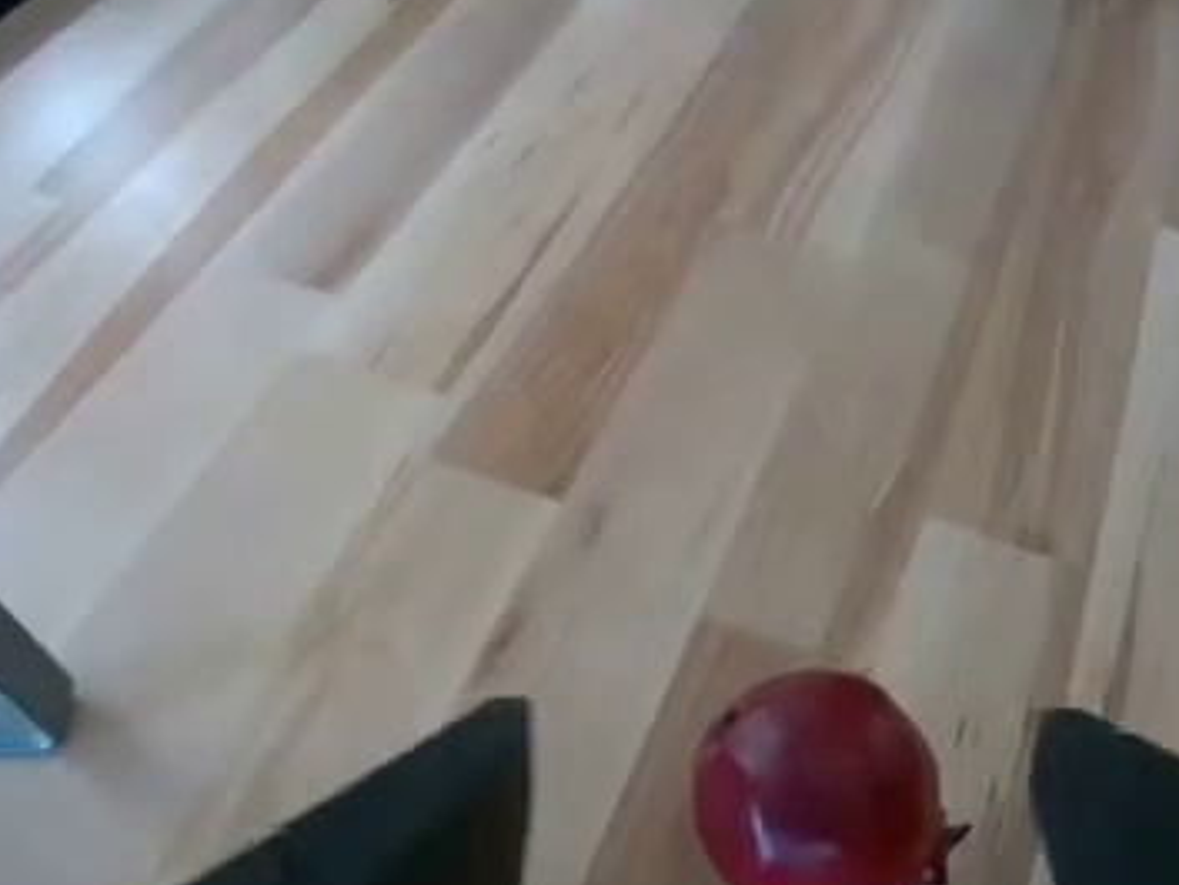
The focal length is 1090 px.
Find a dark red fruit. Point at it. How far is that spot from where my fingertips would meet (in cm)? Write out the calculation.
Where the fingertips would meet: pixel (788, 772), depth: about 11.0 cm
Dark red fruit: pixel (816, 793), depth: about 19.7 cm
Ahead = object depth - fingertip depth = 19.7 - 11.0 = 8.7 cm
Right of the fingertips: about 1.3 cm
Down from the fingertips: about 1.9 cm
Total distance = sqrt(ahead^2 + right^2 + down^2) = sqrt(8.7^2 + 1.3^2 + 1.9^2) = 9.0 cm
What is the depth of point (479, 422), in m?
0.29
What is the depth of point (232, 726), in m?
0.24
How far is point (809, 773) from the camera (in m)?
0.20
